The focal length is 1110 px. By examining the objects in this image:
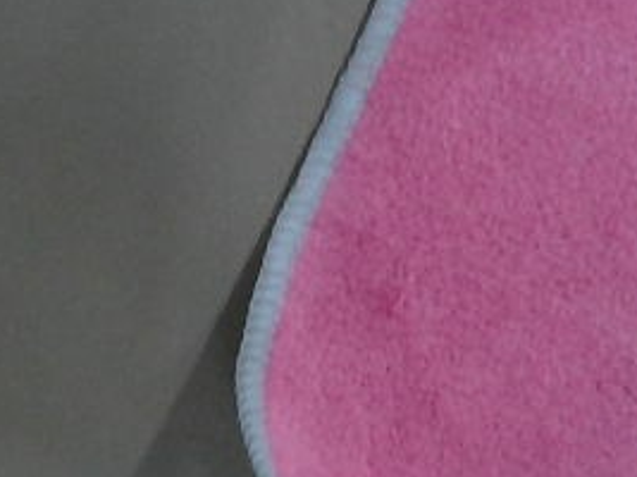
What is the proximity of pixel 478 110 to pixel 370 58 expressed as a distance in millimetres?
26

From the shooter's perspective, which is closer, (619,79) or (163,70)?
(163,70)

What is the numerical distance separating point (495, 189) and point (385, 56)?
0.121 ft

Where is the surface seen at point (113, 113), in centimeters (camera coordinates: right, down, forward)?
(-4.0, -2.4, 21.5)

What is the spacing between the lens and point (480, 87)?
235mm

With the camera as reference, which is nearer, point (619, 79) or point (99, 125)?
point (99, 125)

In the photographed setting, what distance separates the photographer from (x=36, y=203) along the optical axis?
0.21m

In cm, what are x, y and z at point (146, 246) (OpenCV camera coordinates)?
(-3.4, 0.2, 21.9)

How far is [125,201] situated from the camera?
21.7 centimetres

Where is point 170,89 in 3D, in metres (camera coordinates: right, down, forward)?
(-0.029, -0.029, 0.218)

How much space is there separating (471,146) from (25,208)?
9.2 centimetres

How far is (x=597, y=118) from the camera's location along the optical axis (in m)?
0.25

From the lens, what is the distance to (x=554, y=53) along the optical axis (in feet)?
0.79

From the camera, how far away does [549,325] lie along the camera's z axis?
9.44 inches

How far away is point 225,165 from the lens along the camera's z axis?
0.729 ft

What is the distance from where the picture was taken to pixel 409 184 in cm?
23.1

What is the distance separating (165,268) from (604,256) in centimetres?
9.7

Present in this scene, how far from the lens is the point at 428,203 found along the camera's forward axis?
0.761ft

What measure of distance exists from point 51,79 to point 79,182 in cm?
2.0
